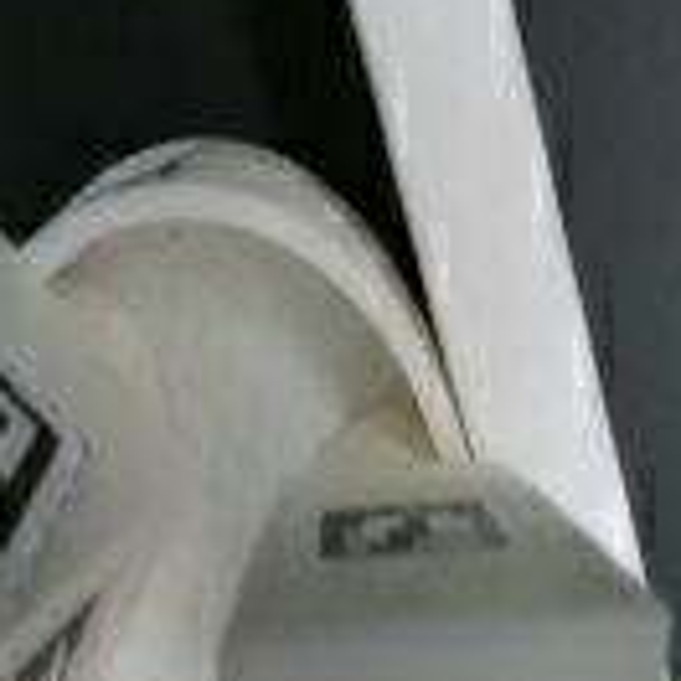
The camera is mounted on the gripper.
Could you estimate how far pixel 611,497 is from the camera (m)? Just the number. 0.131
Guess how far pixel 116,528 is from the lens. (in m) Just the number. 0.110
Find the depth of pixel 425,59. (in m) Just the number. 0.121
